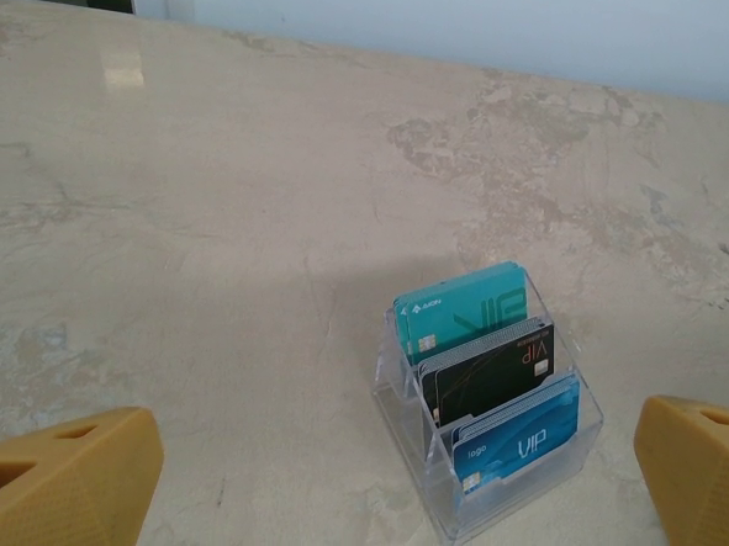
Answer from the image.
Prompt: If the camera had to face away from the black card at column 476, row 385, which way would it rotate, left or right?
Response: left

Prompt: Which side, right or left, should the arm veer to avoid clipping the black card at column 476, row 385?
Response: left

